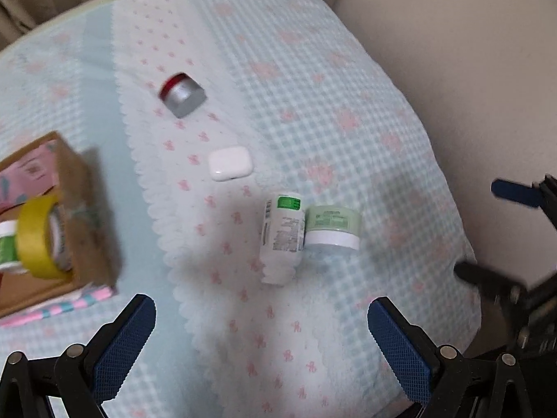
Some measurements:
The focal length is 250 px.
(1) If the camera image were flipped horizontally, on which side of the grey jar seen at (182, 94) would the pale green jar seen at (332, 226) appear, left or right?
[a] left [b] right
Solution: [a]
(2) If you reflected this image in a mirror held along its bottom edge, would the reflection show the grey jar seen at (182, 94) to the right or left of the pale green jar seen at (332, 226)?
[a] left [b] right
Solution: [a]
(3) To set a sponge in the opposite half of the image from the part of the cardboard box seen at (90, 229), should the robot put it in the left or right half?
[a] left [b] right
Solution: [b]
